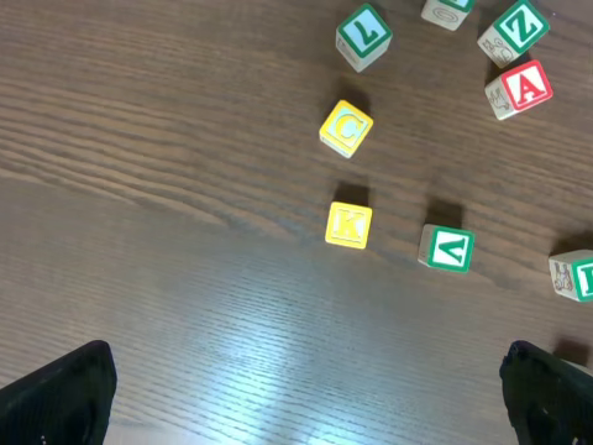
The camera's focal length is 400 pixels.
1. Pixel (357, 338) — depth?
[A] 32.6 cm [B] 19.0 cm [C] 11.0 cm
A
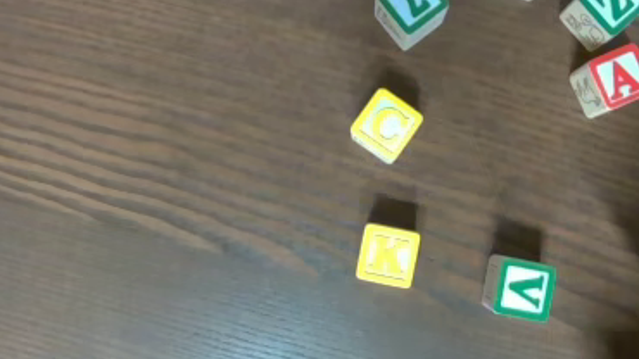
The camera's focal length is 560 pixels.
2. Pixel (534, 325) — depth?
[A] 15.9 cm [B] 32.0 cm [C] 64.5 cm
B
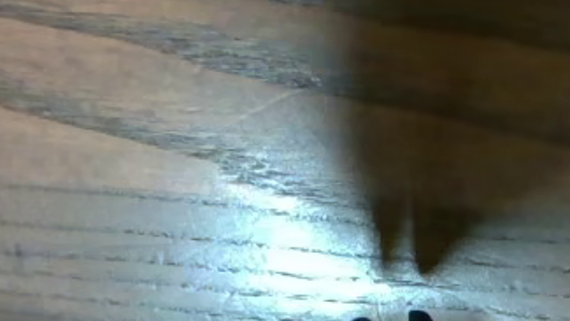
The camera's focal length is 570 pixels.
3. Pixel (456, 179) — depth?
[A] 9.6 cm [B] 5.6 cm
A
